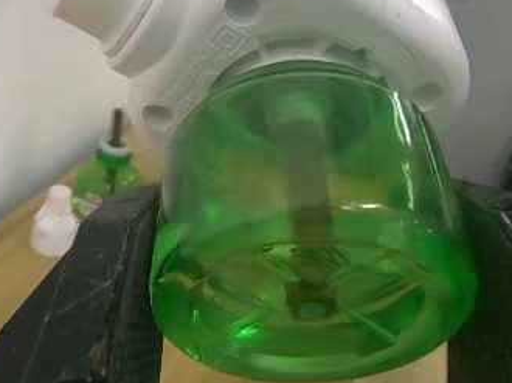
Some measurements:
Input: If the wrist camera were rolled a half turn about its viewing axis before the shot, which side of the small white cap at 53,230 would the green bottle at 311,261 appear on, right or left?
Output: left
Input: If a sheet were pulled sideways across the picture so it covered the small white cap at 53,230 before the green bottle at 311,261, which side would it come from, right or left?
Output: left
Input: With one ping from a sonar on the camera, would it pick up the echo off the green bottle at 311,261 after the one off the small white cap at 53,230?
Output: no
